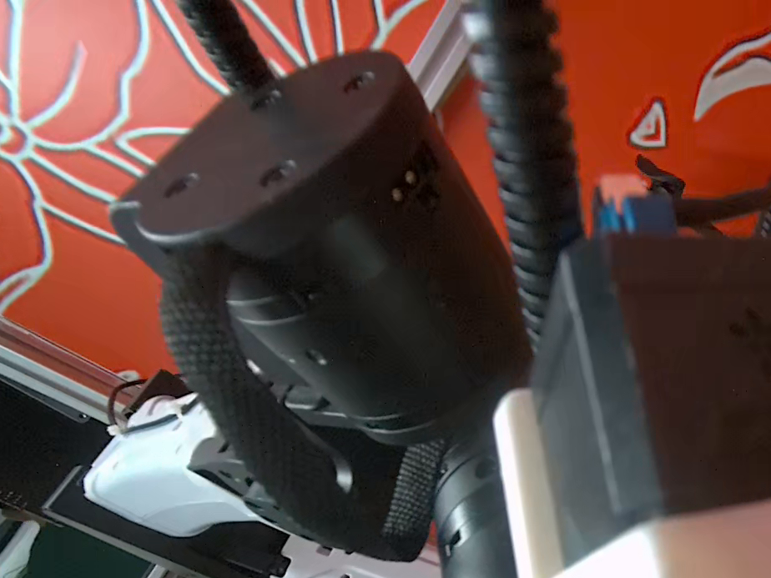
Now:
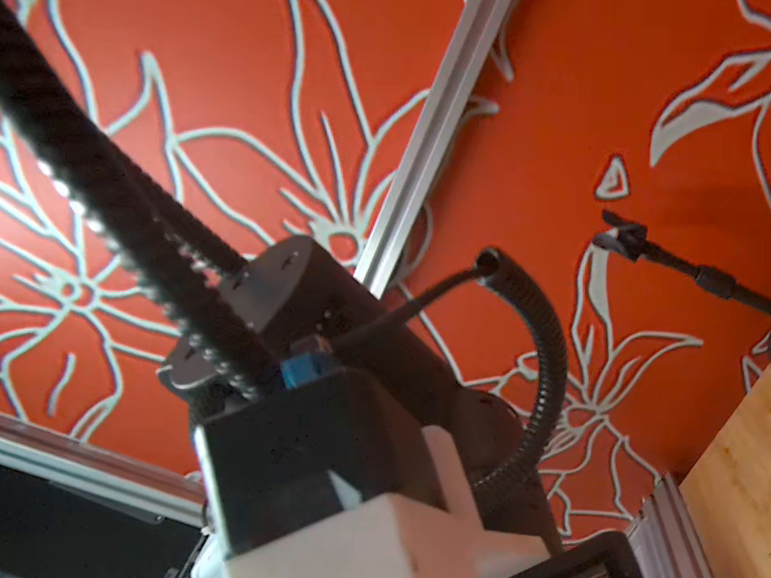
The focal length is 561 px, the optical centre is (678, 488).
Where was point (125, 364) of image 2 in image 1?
[58, 231]
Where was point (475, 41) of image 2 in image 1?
out of view
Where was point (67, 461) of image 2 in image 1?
out of view
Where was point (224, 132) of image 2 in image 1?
out of view
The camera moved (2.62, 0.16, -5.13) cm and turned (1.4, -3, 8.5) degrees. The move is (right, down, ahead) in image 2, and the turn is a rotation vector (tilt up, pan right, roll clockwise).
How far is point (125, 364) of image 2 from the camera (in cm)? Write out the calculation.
Same point in image 1: (58, 231)
Lens distortion: small, but non-square pixels can throw off triangulation
Estimated depth ≈ 58.5 cm
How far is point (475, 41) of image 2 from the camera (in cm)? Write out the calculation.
Same point in image 1: out of view, so can't triangulate
Estimated depth ≈ 50.2 cm
